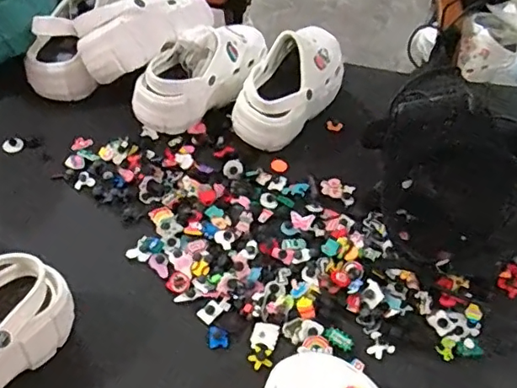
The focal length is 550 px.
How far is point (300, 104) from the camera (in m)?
0.784
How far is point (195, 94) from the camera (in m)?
0.786
